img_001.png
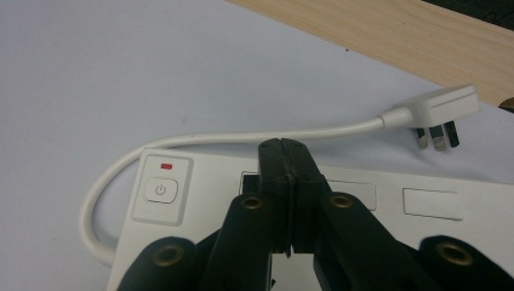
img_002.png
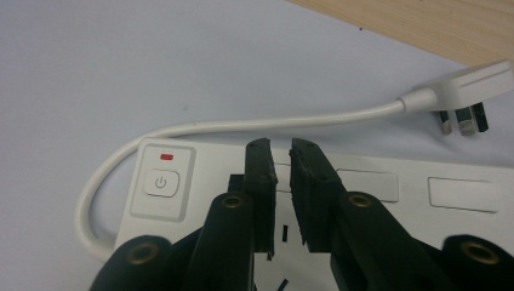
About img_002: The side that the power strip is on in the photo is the right.
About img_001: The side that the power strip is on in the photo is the right.
